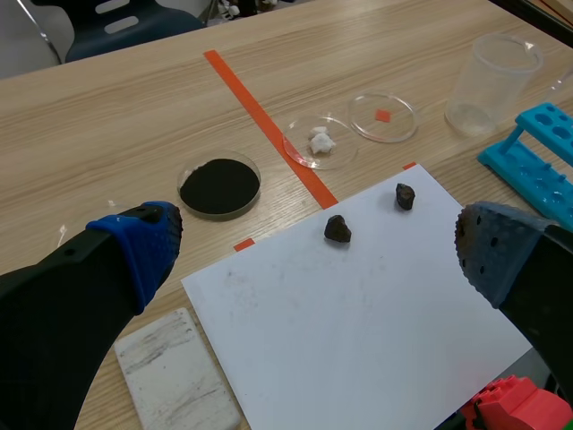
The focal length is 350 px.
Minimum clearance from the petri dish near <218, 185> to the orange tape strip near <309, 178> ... 3.4 cm
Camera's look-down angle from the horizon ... 56°
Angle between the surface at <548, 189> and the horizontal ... 2°
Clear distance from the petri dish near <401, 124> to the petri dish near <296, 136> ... 1.1 cm
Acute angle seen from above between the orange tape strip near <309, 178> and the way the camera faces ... 34°
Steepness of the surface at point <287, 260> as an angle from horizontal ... 0°
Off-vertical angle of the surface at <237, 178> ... 88°
